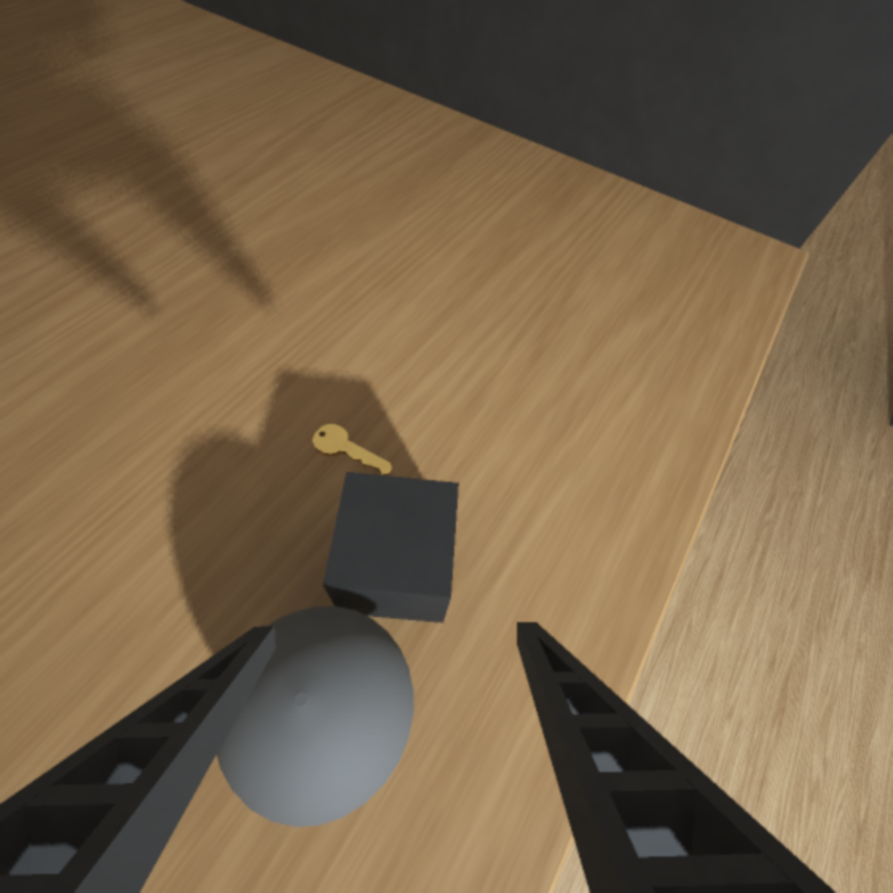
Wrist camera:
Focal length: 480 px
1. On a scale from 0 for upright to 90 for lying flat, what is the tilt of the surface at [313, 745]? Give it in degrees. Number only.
67
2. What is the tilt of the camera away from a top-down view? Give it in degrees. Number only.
31
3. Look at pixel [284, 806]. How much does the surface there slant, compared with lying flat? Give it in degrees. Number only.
54
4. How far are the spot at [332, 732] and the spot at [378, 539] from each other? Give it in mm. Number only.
73
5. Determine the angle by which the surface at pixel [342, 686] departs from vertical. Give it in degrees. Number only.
67
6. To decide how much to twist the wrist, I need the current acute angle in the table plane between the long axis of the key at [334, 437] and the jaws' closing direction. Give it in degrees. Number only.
30
